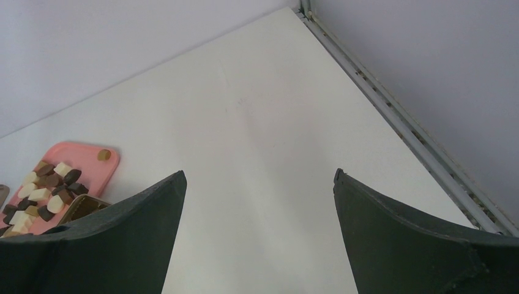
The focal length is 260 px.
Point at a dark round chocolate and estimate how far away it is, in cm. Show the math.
Position in the image: (46, 171)
Opposite edges: (37, 175), (54, 166)
Span in the image = sqrt((54 - 37)**2 + (175 - 166)**2) = 19 px
True span ~ 3.9 cm
Distance from the camera = focal length * true span / span in the image = 260 * 3.9 / 19 = 53.4 cm
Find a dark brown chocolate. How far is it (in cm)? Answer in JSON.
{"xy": [46, 214], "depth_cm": 49.8}
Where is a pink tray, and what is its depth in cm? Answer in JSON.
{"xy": [76, 154], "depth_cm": 58.8}
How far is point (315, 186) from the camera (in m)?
0.410
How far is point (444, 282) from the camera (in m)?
0.062
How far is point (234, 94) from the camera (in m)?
0.561
